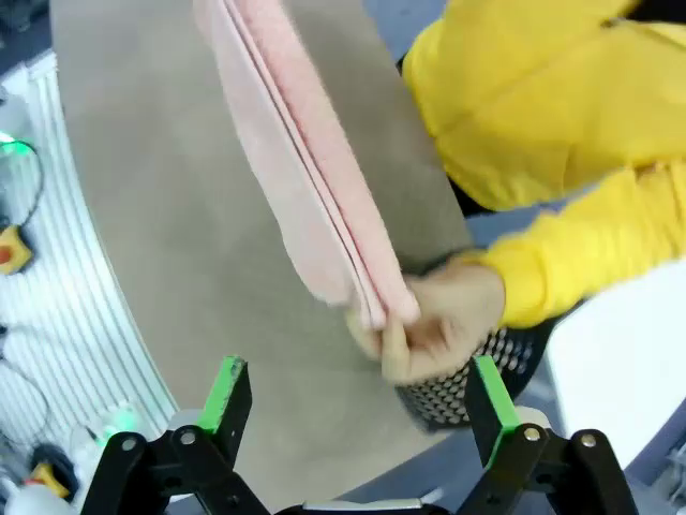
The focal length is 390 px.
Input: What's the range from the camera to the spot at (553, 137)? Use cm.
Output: Close to 46 cm.
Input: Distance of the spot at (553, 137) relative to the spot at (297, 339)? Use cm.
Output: 50 cm
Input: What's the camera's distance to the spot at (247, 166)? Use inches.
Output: Roughly 24 in.
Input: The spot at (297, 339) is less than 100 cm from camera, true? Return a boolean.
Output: true
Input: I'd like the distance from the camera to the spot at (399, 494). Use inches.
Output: The spot at (399, 494) sits about 63 in away.
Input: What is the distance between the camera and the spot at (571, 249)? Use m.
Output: About 0.34 m from the camera.
